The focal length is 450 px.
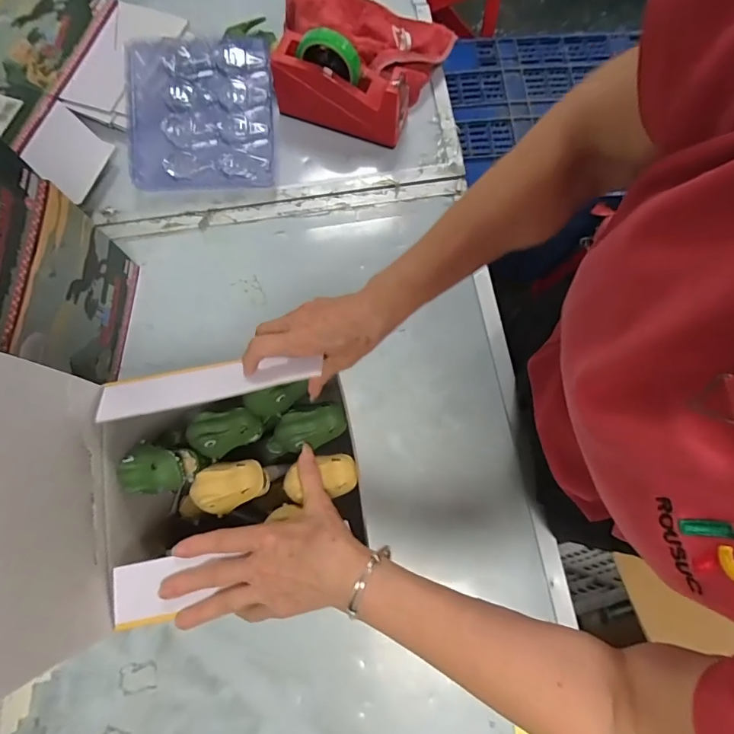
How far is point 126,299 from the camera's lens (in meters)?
0.632

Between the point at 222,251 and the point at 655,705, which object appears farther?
the point at 222,251

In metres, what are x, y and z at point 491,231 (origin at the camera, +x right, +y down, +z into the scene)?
(0.099, -0.108, 0.354)

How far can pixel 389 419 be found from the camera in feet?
1.997

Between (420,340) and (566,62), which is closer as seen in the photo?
(420,340)

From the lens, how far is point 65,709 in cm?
52.6

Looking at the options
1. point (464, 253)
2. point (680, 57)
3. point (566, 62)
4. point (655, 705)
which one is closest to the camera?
point (680, 57)

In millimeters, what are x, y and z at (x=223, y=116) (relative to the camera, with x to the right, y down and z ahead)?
(-222, -388, 688)

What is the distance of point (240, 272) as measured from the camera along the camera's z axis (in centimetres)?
66.7

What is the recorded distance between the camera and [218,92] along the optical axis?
66.4cm

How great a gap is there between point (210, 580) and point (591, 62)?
4.489ft

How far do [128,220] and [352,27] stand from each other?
48.4 centimetres

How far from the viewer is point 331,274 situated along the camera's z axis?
69.4cm

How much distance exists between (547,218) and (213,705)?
635 mm

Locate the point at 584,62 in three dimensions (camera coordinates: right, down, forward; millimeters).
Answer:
(528, -741, 1082)

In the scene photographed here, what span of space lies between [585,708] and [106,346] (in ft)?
2.030

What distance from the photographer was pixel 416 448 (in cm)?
60.0

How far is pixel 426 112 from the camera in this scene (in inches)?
28.84

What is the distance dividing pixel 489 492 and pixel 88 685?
0.542 meters

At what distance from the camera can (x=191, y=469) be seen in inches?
16.95

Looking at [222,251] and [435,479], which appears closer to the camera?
[435,479]

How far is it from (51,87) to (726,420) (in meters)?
0.944

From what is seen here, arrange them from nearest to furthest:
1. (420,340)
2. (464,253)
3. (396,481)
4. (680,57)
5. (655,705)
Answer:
(680,57) → (655,705) → (464,253) → (396,481) → (420,340)
